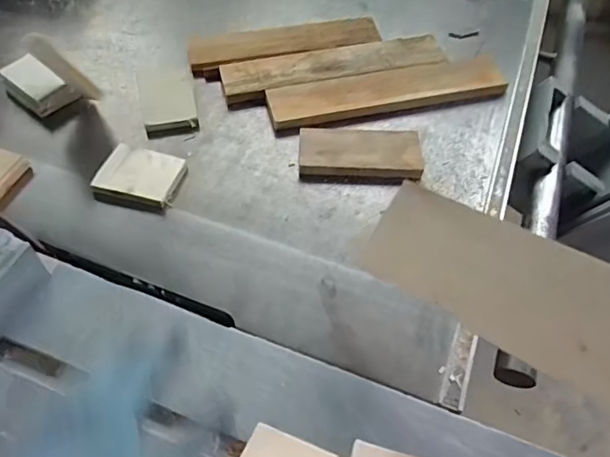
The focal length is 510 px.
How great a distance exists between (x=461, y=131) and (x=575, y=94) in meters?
0.203

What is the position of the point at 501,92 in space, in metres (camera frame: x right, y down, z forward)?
(0.245, -0.170, 0.639)

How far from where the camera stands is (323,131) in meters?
0.600

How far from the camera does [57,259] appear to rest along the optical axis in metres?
0.511

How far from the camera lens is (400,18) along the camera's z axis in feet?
2.428

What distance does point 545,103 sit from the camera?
65.0 cm

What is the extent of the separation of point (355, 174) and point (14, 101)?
1.411 feet

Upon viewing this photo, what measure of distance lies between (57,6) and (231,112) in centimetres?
34.2

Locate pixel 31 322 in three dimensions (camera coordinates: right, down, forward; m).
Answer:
(-0.251, 0.087, 0.471)

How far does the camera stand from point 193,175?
0.578 metres

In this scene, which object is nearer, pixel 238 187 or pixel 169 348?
pixel 169 348

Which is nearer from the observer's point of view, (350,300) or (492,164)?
(350,300)

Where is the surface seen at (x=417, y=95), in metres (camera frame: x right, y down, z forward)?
(0.138, -0.163, 0.629)

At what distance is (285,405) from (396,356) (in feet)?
0.357

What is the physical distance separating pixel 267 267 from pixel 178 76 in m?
0.292

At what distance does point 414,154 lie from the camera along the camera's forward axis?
0.579 m

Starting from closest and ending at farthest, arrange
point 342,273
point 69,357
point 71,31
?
point 69,357 → point 342,273 → point 71,31

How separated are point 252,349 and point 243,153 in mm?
241

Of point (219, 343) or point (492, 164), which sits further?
point (492, 164)

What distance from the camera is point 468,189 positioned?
570mm

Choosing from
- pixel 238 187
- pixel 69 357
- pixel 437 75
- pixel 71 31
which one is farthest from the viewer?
pixel 71 31

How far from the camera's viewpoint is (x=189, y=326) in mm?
470

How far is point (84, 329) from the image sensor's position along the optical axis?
46.9cm
